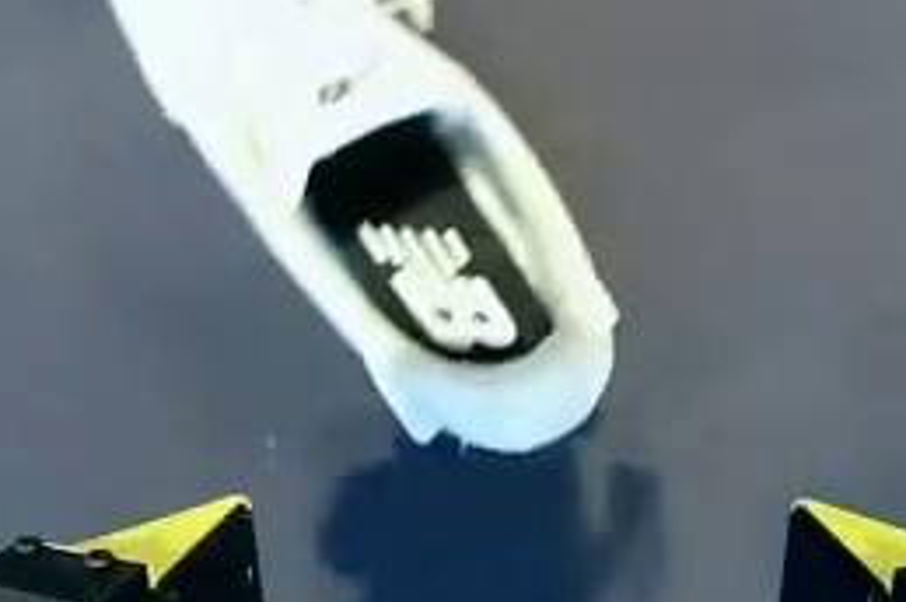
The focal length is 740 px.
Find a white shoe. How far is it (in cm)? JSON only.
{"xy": [323, 12], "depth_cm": 20.5}
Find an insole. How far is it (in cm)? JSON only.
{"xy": [425, 257], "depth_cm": 24.7}
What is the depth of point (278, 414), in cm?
28.0
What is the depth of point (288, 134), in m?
0.18
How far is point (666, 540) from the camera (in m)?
0.28
